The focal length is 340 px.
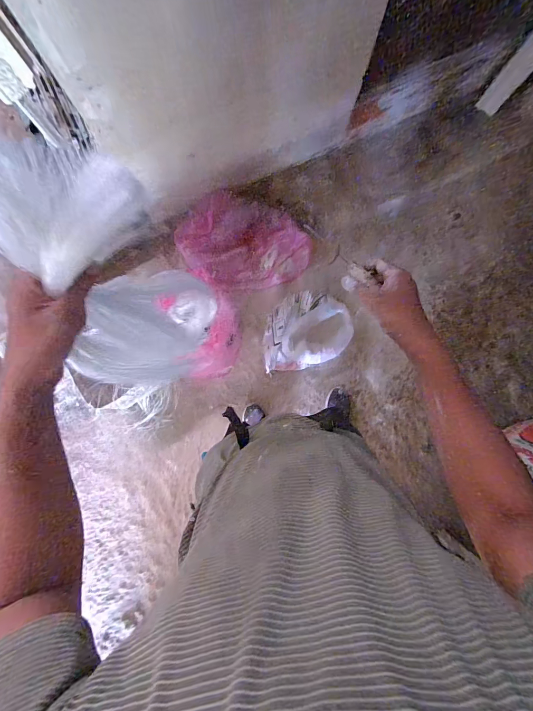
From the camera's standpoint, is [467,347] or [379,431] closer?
[379,431]

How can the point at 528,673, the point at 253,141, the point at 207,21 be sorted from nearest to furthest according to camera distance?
the point at 528,673 → the point at 207,21 → the point at 253,141

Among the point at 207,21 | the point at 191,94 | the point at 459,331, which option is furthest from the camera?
the point at 459,331

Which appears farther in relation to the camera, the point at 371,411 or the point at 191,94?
the point at 371,411

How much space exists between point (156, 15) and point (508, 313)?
1639 millimetres

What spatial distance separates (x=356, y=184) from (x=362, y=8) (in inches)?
22.19

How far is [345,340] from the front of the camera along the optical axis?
1.40 m

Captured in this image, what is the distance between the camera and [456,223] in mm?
1465

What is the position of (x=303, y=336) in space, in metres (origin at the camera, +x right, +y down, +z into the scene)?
(0.152, -0.077, 1.373)

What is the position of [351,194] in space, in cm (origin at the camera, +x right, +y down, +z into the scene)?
(38.3, -72.7, 152.1)

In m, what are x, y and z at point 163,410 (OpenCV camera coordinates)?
(-0.447, 0.239, 1.456)

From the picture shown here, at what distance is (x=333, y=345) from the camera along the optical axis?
1395mm

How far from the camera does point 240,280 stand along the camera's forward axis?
1.46 meters

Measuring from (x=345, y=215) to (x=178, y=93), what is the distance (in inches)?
32.56

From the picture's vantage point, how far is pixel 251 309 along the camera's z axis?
145.3cm

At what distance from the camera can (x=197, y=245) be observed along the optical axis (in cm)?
149.3

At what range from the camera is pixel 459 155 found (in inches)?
56.93

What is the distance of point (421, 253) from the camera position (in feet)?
5.12

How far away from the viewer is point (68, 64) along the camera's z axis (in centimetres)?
77.8

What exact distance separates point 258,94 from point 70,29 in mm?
662

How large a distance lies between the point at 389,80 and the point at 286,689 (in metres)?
1.67

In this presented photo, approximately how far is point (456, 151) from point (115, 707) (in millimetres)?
1883

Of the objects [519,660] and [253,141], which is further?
[253,141]
